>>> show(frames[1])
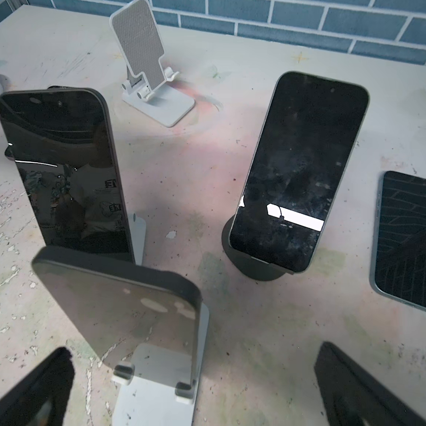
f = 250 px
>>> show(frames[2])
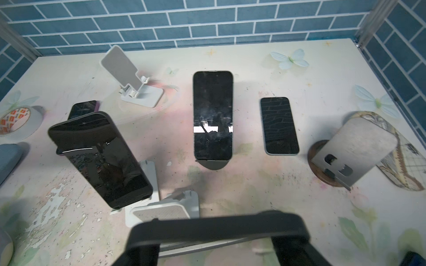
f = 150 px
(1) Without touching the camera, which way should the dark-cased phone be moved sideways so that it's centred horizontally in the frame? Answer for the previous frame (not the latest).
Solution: Left
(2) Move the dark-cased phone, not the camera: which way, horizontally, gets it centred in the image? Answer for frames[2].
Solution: Right
